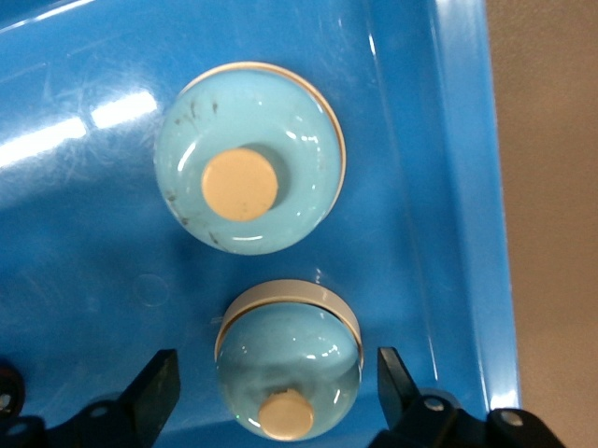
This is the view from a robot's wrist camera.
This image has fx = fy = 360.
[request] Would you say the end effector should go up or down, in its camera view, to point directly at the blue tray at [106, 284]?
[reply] Up
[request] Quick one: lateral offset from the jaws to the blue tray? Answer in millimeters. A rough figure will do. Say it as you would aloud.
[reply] Left seventy-four millimetres
